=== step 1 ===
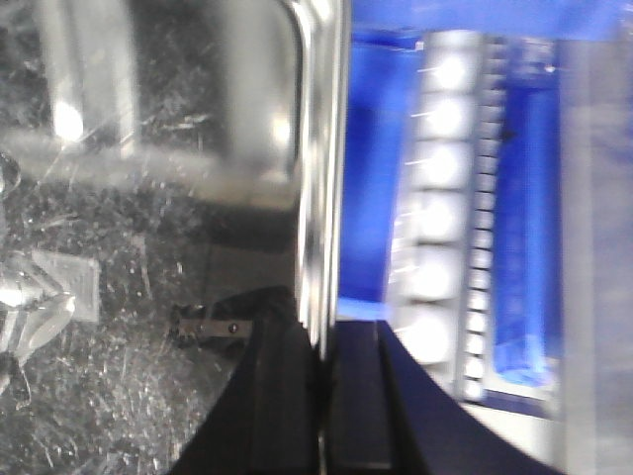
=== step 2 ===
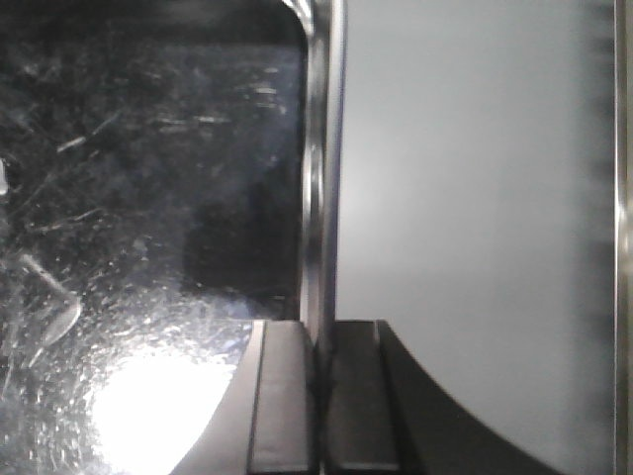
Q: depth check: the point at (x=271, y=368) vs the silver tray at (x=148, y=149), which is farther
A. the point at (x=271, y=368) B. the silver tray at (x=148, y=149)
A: B
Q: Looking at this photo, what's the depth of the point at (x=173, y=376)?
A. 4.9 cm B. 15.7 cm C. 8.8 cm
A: B
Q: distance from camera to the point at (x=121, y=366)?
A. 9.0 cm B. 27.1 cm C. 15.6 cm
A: C
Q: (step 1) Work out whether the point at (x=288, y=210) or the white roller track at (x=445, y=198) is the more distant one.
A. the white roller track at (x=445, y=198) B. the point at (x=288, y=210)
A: A
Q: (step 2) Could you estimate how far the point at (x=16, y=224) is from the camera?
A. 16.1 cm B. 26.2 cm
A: A
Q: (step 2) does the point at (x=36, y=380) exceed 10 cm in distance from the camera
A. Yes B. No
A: A
